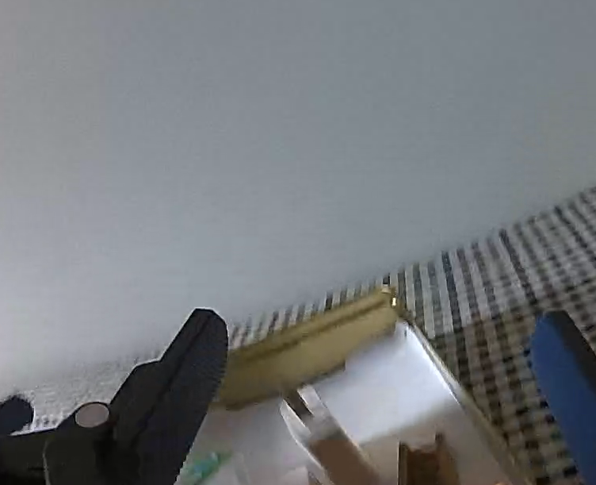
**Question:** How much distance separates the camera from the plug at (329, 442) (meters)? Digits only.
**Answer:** 0.21

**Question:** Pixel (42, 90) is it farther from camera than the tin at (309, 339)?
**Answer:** Yes

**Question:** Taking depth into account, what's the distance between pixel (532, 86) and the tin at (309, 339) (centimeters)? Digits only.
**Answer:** 29

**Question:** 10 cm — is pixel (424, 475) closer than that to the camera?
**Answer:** No

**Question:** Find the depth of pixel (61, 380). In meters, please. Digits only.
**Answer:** 0.55

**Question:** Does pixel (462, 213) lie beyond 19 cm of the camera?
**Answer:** Yes

